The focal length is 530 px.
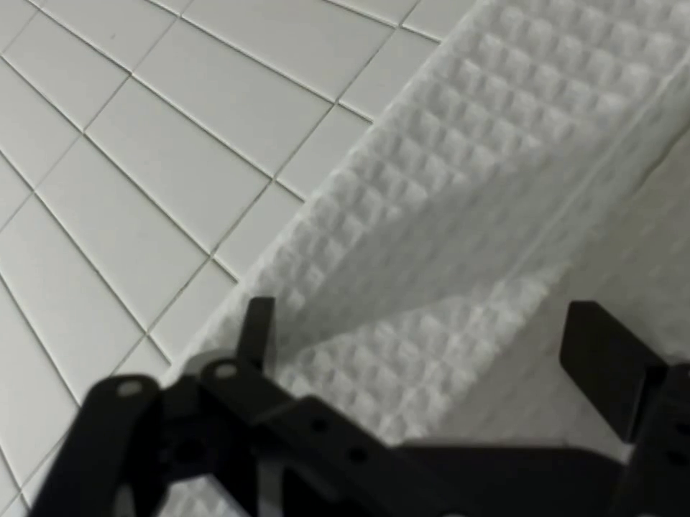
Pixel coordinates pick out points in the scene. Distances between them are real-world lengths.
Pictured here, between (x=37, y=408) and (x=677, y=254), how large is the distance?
0.44 metres

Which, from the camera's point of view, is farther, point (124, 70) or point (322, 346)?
point (124, 70)

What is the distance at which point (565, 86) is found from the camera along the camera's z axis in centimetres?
15.8

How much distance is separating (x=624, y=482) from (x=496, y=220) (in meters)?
0.09

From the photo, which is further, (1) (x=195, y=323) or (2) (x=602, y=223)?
(1) (x=195, y=323)

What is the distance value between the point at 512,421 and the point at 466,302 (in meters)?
0.04

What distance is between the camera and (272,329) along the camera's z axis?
141 mm

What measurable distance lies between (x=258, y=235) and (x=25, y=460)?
0.821 ft

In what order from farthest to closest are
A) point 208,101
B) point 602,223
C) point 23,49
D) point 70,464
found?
point 23,49 → point 208,101 → point 602,223 → point 70,464

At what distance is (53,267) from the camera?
457mm

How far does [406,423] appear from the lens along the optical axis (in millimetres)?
156

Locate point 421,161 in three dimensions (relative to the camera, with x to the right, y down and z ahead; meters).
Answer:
(0.023, -0.029, 0.160)

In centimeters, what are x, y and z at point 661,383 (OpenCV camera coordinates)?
(7.0, 2.8, 12.0)

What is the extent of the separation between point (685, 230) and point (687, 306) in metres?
0.02

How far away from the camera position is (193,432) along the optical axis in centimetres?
10.9

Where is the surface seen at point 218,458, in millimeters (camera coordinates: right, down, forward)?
(-27, 44, 114)

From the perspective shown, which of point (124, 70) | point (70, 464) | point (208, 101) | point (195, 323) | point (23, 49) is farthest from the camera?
point (23, 49)

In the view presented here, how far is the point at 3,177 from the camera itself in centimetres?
52.9

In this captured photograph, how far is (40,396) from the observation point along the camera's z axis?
41.2cm

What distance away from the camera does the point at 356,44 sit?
412 mm

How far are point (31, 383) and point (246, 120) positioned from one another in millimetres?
277

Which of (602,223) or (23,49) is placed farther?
(23,49)

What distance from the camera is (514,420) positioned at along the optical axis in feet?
0.53
